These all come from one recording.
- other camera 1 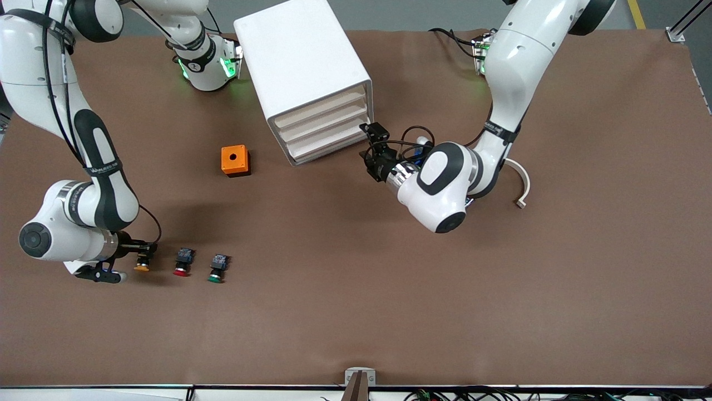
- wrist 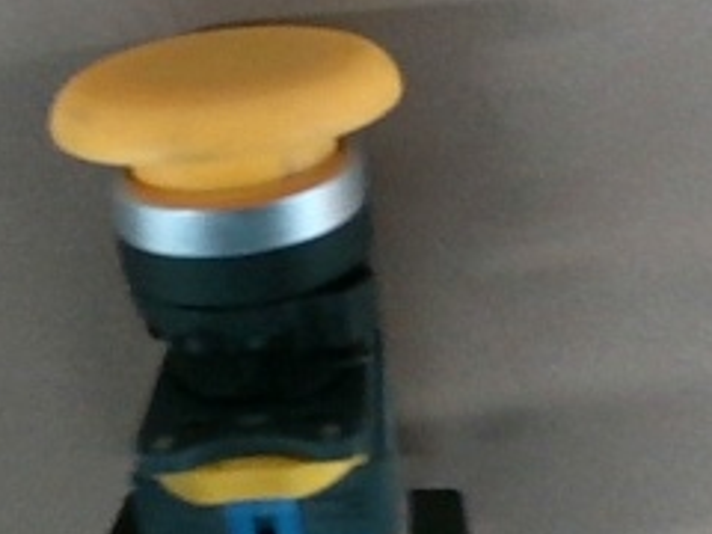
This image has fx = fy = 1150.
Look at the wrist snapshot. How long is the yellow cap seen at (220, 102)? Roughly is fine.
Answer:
4 cm
